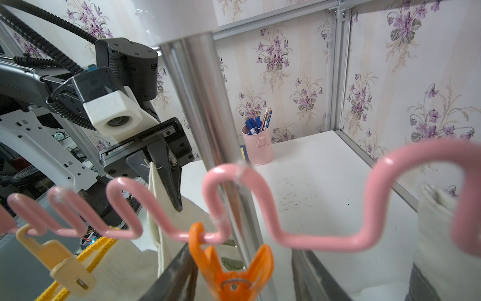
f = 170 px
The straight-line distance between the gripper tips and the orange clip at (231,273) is 0.014 meters.
